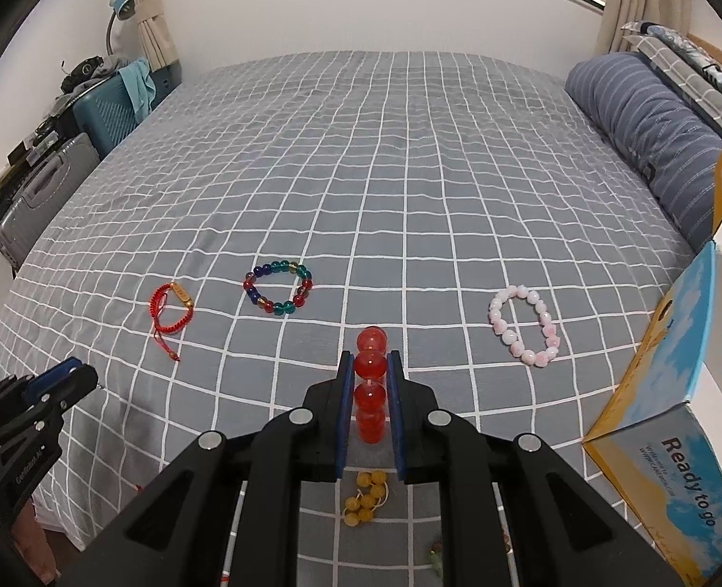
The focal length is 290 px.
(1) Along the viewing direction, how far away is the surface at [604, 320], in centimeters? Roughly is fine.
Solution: 22 cm
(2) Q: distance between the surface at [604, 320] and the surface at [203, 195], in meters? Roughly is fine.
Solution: 0.54 m
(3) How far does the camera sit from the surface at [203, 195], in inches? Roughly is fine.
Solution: 15 in
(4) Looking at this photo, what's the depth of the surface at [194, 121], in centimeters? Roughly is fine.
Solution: 62 cm
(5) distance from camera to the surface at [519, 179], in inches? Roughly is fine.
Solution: 15 in
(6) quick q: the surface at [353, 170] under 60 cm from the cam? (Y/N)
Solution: Y
